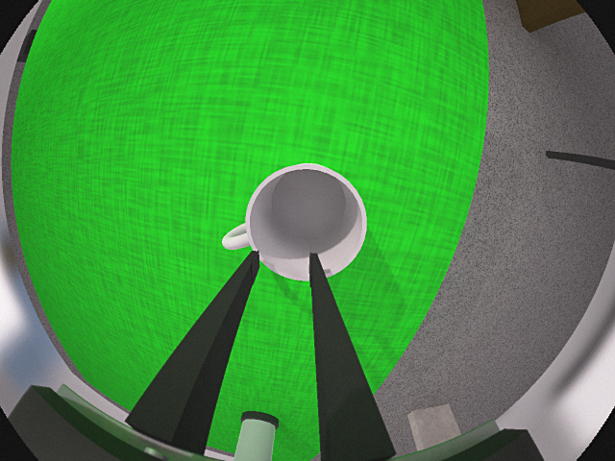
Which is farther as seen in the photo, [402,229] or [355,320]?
[355,320]

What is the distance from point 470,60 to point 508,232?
1160mm

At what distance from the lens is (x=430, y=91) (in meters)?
0.18

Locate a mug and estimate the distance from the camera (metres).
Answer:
(303, 221), 0.225 metres

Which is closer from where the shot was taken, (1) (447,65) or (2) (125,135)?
(1) (447,65)

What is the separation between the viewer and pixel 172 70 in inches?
6.92

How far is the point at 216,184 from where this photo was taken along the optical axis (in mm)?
219

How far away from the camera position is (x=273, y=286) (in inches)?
10.05

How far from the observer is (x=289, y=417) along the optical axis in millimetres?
370

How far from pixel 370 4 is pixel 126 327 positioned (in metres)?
0.64

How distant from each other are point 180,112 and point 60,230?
1.299 ft

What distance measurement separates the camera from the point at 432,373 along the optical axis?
119.1 centimetres

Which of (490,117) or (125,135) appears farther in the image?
(490,117)

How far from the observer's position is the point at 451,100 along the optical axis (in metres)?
0.18

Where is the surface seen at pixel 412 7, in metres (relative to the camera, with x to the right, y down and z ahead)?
(0.126, -0.267, 0.142)

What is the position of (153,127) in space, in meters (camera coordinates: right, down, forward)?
(-0.184, -0.123, 0.197)

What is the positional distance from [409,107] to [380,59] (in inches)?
2.40

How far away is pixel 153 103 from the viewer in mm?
188
